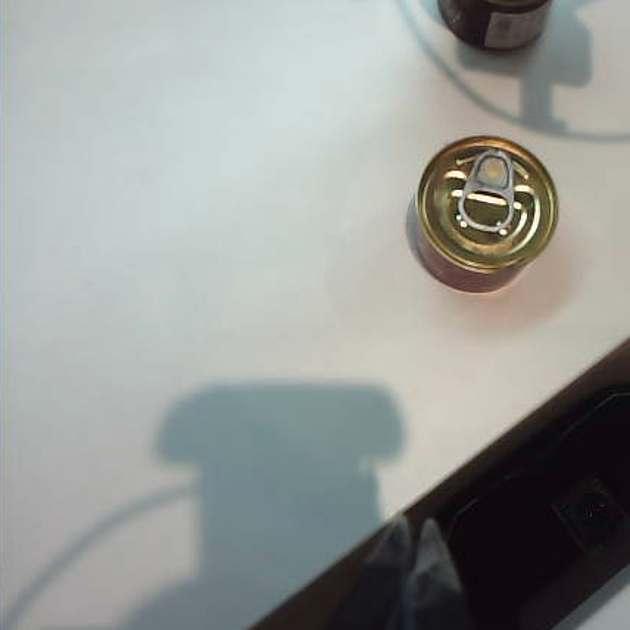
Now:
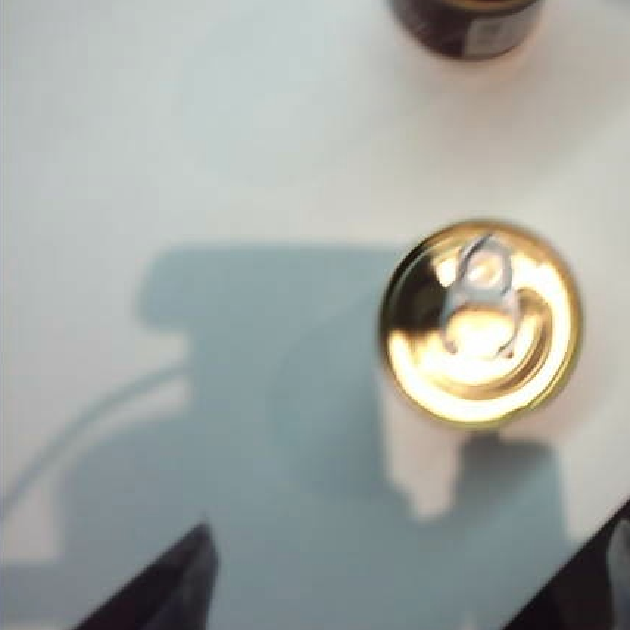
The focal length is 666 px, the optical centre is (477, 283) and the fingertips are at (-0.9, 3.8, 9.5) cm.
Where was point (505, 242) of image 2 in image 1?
[508, 153]
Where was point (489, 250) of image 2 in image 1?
[496, 159]
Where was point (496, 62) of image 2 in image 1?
[511, 57]
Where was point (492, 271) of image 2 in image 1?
[498, 171]
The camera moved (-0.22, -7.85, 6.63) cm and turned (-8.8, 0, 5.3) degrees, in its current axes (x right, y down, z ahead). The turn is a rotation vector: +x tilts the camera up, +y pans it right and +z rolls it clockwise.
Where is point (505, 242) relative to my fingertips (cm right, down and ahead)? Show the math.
Same point in image 1: (508, 153)
Lens distortion: small
With the camera's turn undone = (508, 153) rotated by (8.8, 0, -5.3) degrees = (492, 40)
Shift in y = 40 - 242 = -202 px
Pixels from centre = 40 - 283 = -243 px
Depth = (focal length × move down - pixels from centre × move ahead) / shift = (666 × (-7.85) - (-243) × 6.63) / (-202) = (-5228.1 - (-1611.09)) / (-202) = -3617.01 / (-202) = 17.9 cm
Right of the camera = (x - centre x) × depth / focal length = (505 - 477) × 17.9 / 666 = 0.8 cm
Down from the camera = (y - centre y) × depth / focal length = (242 - 283) × 17.9 / 666 = -1.1 cm
From the fingertips = (right, down, depth) - fingertips = (0.8, -1.1, 17.9) - (-0.9, 3.8, 9.5) = (1.7, -4.9, 8.4) cm
Between the fingers? no
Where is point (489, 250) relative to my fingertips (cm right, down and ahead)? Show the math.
Same point in image 1: (496, 159)
Lens distortion: small
With the camera's turn undone = (496, 159) rotated by (8.8, 0, -5.3) degrees = (480, 48)
Shift in y = 48 - 250 = -202 px
Pixels from centre = 48 - 283 = -235 px
Depth = (focal length × move down - pixels from centre × move ahead) / shift = (666 × (-7.85) - (-235) × 6.63) / (-202) = (-5228.1 - (-1558.05)) / (-202) = -3670.05 / (-202) = 18.2 cm
Right of the camera = (x - centre x) × depth / focal length = (489 - 477) × 18.2 / 666 = 0.3 cm
Down from the camera = (y - centre y) × depth / focal length = (250 - 283) × 18.2 / 666 = -0.9 cm
From the fingertips = (right, down, depth) - fingertips = (0.3, -0.9, 18.2) - (-0.9, 3.8, 9.5) = (1.2, -4.7, 8.7) cm
Between the fingers? no
